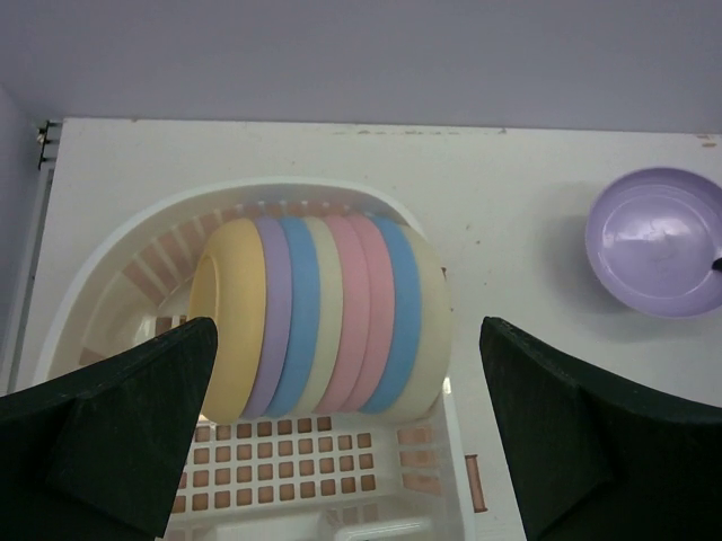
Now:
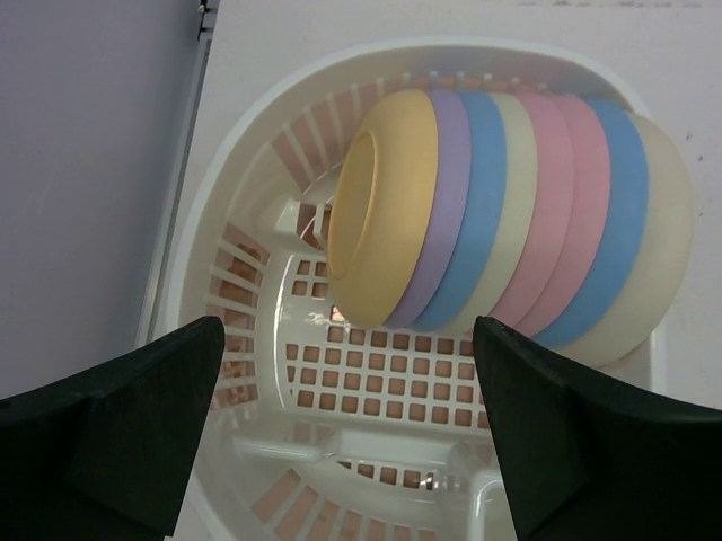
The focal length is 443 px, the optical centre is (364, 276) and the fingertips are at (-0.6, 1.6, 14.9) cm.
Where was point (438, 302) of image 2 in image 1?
[284, 386]
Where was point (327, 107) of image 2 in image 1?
[173, 236]
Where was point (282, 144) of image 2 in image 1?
[133, 271]
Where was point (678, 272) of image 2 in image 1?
[448, 341]
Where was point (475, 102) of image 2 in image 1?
[292, 228]
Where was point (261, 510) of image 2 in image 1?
out of view
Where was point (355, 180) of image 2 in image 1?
[203, 296]
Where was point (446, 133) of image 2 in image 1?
[270, 252]
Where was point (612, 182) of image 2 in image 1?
[394, 280]
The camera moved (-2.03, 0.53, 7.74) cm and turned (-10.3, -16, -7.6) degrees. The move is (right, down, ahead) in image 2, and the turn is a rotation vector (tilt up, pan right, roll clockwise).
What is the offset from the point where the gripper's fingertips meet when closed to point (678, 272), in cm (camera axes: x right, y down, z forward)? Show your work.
Same point in image 1: (448, 341)
Lens distortion: small
With the camera's turn undone = (448, 341) rotated by (10.3, 16, 7.6) degrees = (580, 283)
Parallax in x = 580 - 678 = -98 px
Pixels from centre = 580 - 364 = 216 px
Depth = (focal length * move right - pixels from centre * move ahead) / parallax = (443 * (-2.03) - 216 * 7.74) / (-98) = (-899.29 - 1671.84) / (-98) = -2571.13 / (-98) = 26.2 cm
Right of the camera ~ 18.9 cm
Down from the camera ~ -0.2 cm
From the fingertips = (right, down, depth) - fingertips = (18.9, -0.2, 26.2) - (-0.6, 1.6, 14.9) = (19.5, -1.8, 11.3) cm
Between the fingers? no
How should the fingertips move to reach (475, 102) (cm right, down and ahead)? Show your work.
Same point in image 1: (292, 228)
Lens distortion: small
With the camera's turn undone = (292, 228) rotated by (10.3, 16, 7.6) degrees = (429, 144)
Parallax in x = 429 - 475 = -46 px
Pixels from centre = 429 - 364 = 65 px
Depth = (focal length * move right - pixels from centre * move ahead) / parallax = (443 * (-2.03) - 65 * 7.74) / (-46) = (-899.29 - 503.1) / (-46) = -1402.39 / (-46) = 30.5 cm
Right of the camera ~ 7.7 cm
Down from the camera ~ -12.1 cm
From the fingertips = (right, down, depth) - fingertips = (7.7, -12.1, 30.5) - (-0.6, 1.6, 14.9) = (8.3, -13.7, 15.6) cm
Between the fingers? no
